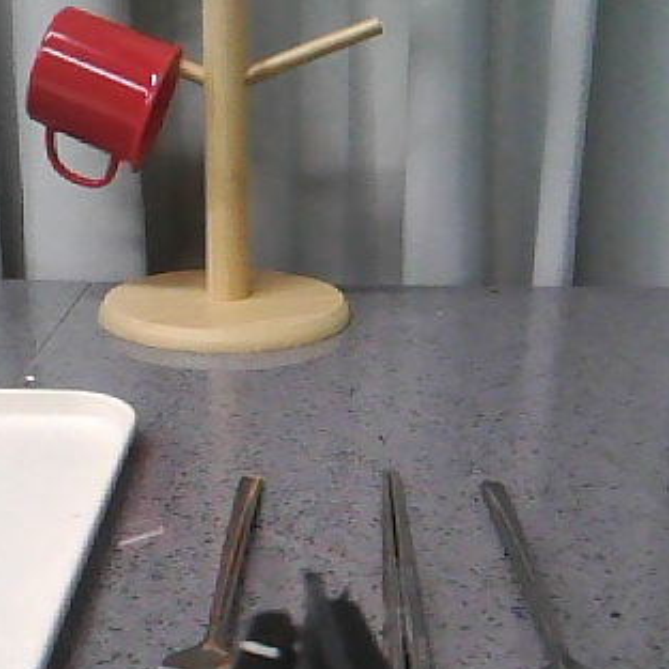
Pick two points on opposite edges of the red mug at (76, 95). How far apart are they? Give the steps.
Actual size ~ 7.0 cm
Edge pixels: (31, 78), (161, 127)
Apparent size = sqrt((161 - 31)**2 + (127 - 78)**2) = 139 px
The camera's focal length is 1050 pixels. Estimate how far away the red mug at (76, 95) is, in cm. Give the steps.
Distance = focal length * actual size / apparent size = 1050 * 7.0 / 139 = 52.9 cm
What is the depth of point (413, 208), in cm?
70.4
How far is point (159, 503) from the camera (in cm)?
39.3
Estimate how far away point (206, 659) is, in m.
0.285
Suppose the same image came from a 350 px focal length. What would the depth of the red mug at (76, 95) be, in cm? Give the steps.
Distance = focal length * actual size / apparent size = 350 * 7.0 / 139 = 17.6 cm
